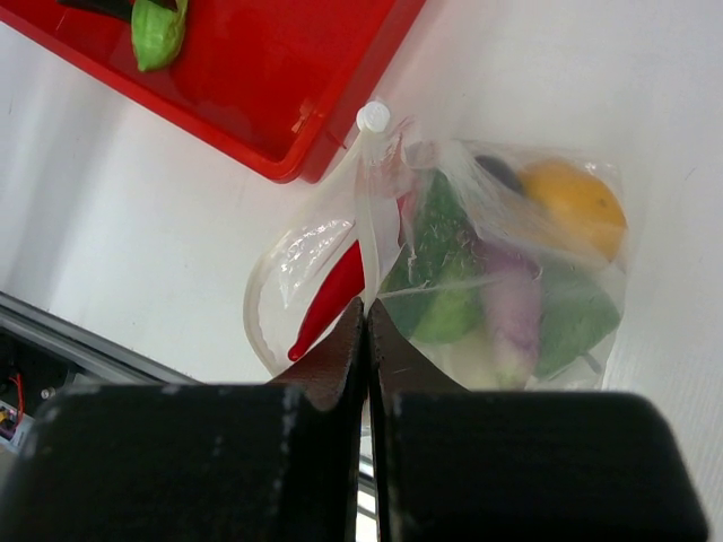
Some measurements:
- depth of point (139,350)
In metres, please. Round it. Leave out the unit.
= 0.47
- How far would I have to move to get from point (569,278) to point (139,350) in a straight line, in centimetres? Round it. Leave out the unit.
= 42
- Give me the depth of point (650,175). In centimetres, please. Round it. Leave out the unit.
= 35
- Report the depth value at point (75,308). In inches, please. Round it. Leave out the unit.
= 20
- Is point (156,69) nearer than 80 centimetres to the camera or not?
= Yes
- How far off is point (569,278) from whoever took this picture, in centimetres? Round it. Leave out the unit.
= 33
